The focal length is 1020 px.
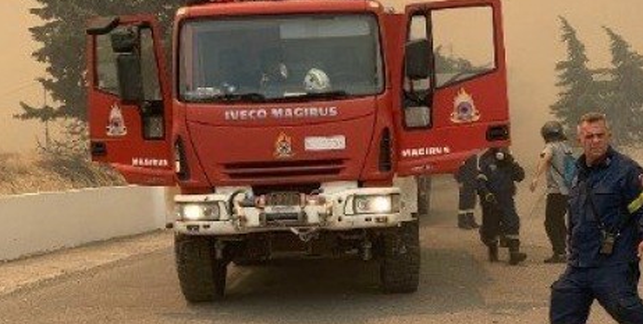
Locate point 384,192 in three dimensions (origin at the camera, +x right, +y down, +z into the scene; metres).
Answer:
(0.55, 0.27, 8.87)

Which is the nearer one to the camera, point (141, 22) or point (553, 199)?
point (141, 22)

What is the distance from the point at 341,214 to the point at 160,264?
6132 mm

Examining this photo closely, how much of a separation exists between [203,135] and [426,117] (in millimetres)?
2108

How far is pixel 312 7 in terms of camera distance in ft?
31.2

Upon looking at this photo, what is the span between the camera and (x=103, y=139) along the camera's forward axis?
10.1 meters

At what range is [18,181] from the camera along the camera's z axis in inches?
1303

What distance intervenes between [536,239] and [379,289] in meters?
7.16

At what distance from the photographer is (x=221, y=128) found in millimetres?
9021

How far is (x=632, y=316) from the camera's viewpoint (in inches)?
215

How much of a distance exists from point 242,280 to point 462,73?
12.6ft

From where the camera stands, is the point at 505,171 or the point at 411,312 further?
the point at 505,171

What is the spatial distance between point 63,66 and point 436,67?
3312 cm

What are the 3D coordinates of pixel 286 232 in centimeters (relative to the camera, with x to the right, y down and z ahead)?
(-31, 63, 908)

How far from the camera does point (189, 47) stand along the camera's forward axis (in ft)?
31.2

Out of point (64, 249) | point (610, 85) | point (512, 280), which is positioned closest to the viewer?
point (512, 280)

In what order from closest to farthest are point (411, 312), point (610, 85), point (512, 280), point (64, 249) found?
1. point (411, 312)
2. point (512, 280)
3. point (64, 249)
4. point (610, 85)

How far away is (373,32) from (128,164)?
2694 millimetres

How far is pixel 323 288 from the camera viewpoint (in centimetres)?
1068

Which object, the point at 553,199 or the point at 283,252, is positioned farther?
the point at 553,199

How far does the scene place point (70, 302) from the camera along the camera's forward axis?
1040 cm

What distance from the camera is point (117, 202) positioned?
20867 mm

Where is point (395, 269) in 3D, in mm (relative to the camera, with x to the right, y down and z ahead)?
(705, 1015, 9579)
